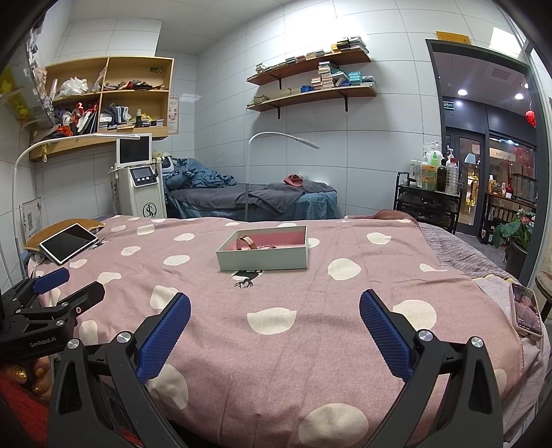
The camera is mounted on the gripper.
Input: Estimate the camera's range to the open grey box seen at [262, 259]. [cm] Roughly is fine. Answer in JSON.
Output: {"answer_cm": 45}
Input: Could you estimate how far the pink-brown strap seen at [249, 242] is from the camera in cm? Roughly is fine. Answer in JSON.
Output: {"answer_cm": 50}
Input: Looking at this photo, what's the depth of the pink spotted bedcover seen at [311, 293] in cm? Roughly is fine. Answer in JSON.
Output: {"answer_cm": 34}
Input: Quick one: depth of pixel [280, 313] in cm? Roughly is fine. Answer in JSON.
Output: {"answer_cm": 28}
Input: What's the length of the vector from the open grey box seen at [262, 259] to pixel [219, 145] in cm? Roughly is fine. Answer in JSON.
Output: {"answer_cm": 244}
Input: Camera distance of pixel [120, 183] in cm? Roughly is fine. Answer in JSON.
Output: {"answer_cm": 133}
Input: Measure the pink-brown strap seen at [249, 242] to pixel [124, 289], straight line. [cm] Roughly is fine. Answer in JSON.
Output: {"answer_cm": 31}
Input: how far between pixel [120, 183] and the pink spotted bedcover seen at [311, 293]
[cm] Roughly is fine. Answer in JSON.
Output: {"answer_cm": 172}
